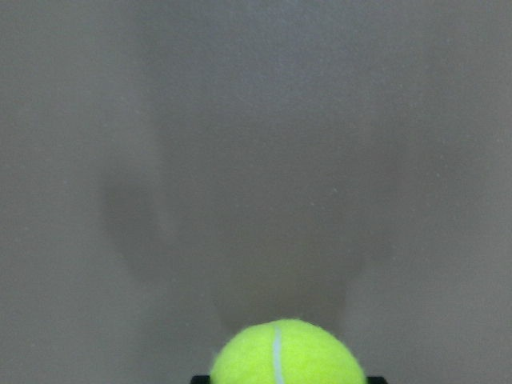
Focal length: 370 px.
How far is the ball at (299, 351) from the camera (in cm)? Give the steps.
Real size ≈ 5.1 cm
Endpoints: (220, 351), (350, 351)
Apparent size = 350 − 220 = 130 px
Depth = focal length × real size ÷ apparent size = 370 × 5.1 ÷ 130 = 14.5 cm
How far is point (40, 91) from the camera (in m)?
0.199
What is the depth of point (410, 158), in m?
0.200
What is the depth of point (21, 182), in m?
0.206
